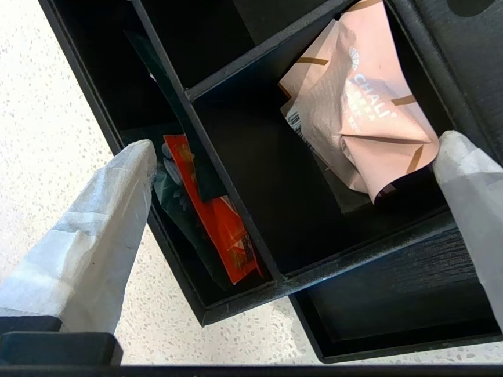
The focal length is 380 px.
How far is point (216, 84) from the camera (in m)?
0.140
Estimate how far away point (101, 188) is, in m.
0.110
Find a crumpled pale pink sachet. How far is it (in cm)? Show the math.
Position in the image: (365, 116)
Opposite edges: (323, 42), (416, 170)
Size in pixels = √((416 - 323)² + (170 - 42)²) = 158 px
Real size ≈ 5.7 cm
Distance = focal length × real size / size in pixels = 380 × 5.7 / 158 = 13.7 cm
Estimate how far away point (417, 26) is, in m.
0.118
